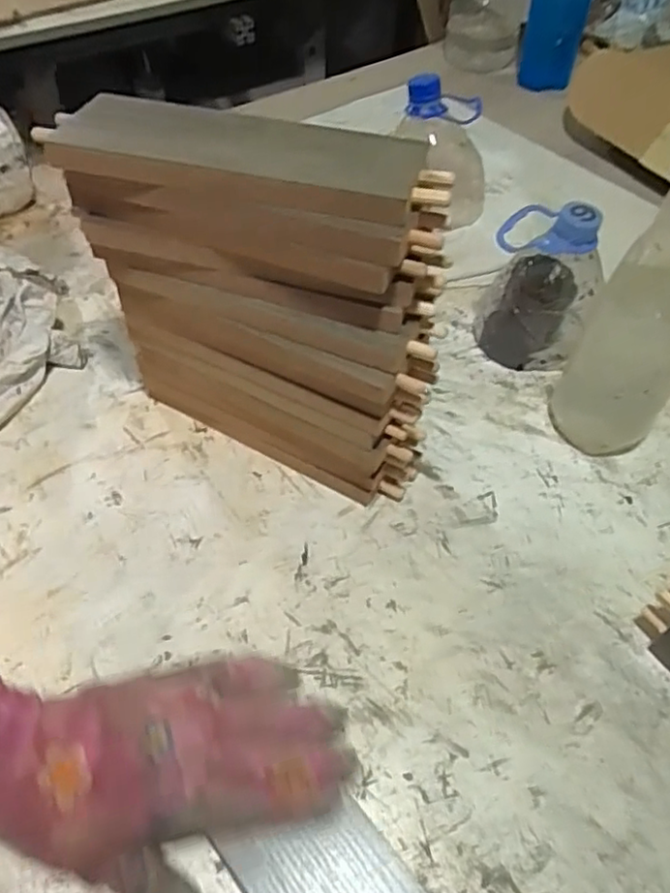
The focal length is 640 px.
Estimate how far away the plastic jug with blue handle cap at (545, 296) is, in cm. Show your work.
Opposite edges: (571, 201), (523, 370)
True span ≈ 14.3 cm
Span in the image = sqrt((571 - 523)^2 + (370 - 201)^2) = 176 px
Depth = focal length * true span / span in the image = 640 * 14.3 / 176 = 52.0 cm
